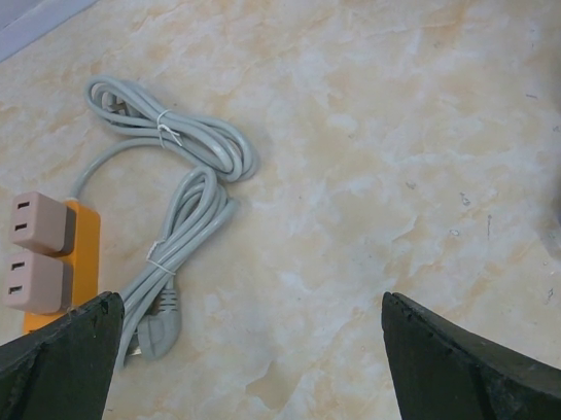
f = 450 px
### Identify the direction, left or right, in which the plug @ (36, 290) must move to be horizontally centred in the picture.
right

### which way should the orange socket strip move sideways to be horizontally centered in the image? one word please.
right

